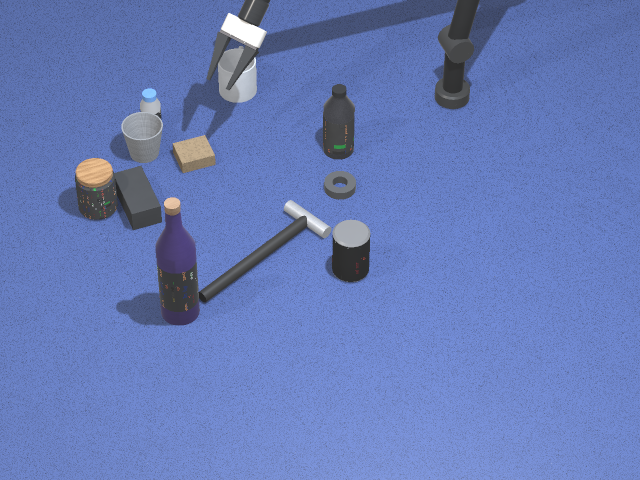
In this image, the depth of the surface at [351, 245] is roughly 3.63 metres.
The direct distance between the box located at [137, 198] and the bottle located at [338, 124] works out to 0.44 metres.
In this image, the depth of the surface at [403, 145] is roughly 3.98 metres.
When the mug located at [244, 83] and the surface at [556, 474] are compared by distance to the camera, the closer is the surface at [556, 474].
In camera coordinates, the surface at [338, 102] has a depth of 3.85 metres.
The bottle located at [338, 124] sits 3.87 metres from the camera.
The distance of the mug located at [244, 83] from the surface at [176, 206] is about 0.67 metres.
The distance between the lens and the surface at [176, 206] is 3.43 metres.
